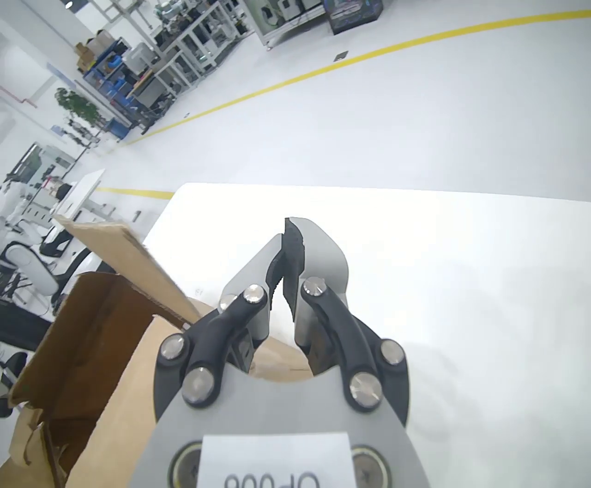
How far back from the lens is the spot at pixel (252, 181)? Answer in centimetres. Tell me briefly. The depth of the spot at pixel (252, 181) is 167.0 centimetres.
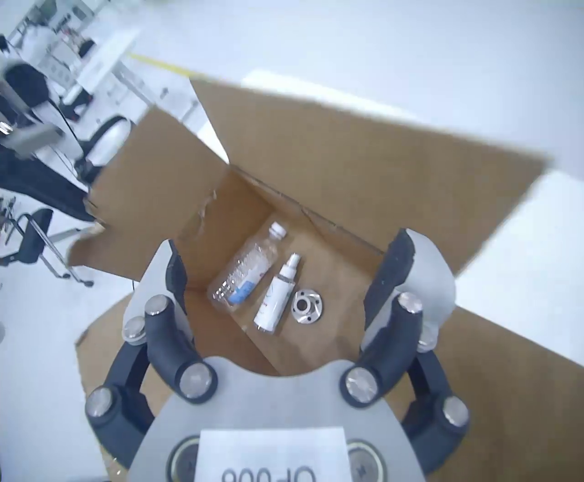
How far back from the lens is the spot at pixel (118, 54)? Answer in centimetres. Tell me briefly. The depth of the spot at pixel (118, 54) is 144.1 centimetres.
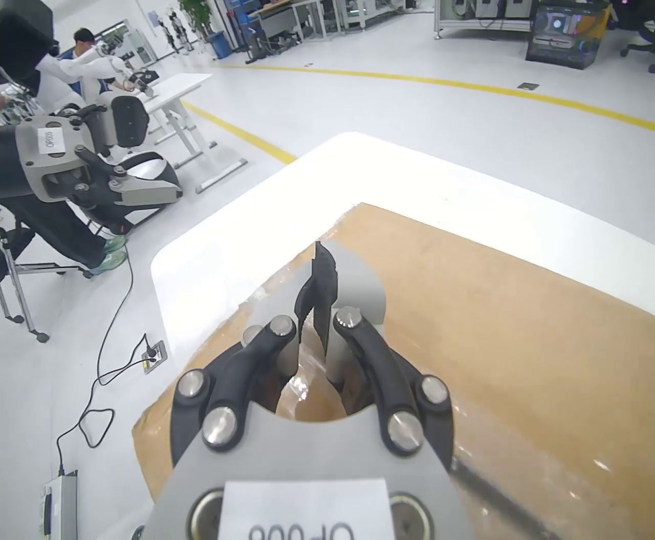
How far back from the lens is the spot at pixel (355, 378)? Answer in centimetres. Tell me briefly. The depth of the spot at pixel (355, 378) is 8.1 centimetres.
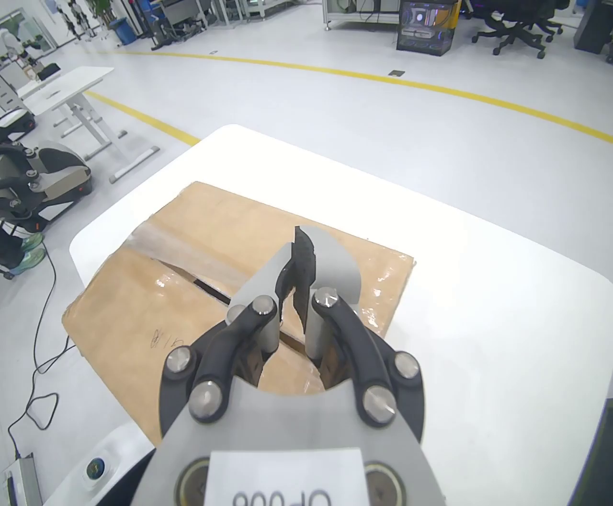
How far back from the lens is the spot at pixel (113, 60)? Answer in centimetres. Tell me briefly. The depth of the spot at pixel (113, 60) is 409.5 centimetres.
